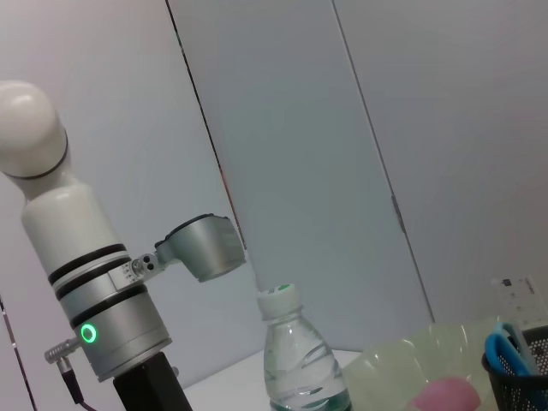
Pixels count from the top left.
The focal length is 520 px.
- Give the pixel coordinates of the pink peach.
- (446, 396)
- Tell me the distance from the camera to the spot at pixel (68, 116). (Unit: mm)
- 828 mm.
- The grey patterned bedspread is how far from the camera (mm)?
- Not in view.
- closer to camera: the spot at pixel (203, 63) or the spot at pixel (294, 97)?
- The spot at pixel (294, 97).
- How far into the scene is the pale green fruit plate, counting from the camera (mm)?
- 562 mm.
